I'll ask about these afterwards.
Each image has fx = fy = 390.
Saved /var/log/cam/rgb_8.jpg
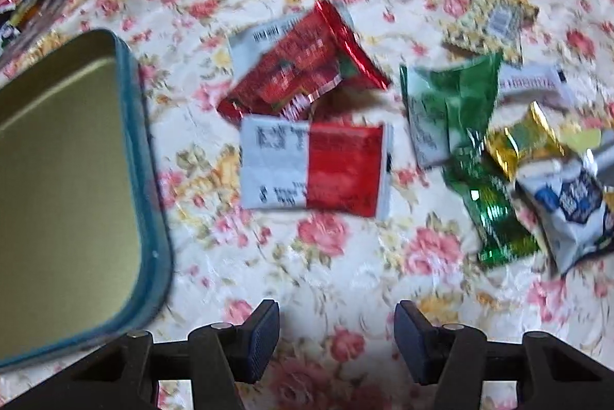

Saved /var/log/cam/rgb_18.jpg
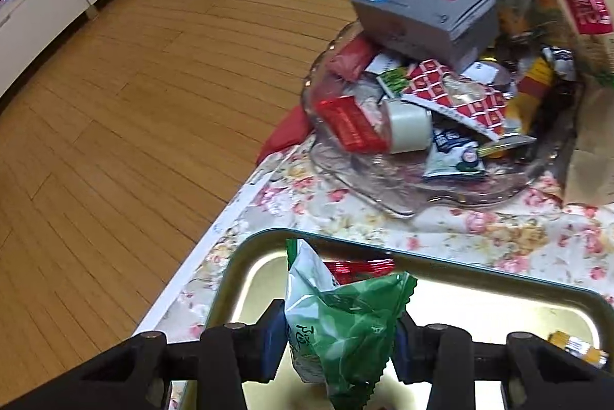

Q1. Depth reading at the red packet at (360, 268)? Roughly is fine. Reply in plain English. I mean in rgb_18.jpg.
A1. I'd say 265 millimetres.

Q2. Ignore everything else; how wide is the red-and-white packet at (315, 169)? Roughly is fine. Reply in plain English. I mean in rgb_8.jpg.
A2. 40 millimetres wide.

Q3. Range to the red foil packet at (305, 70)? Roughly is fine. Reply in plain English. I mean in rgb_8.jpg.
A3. That's 179 millimetres.

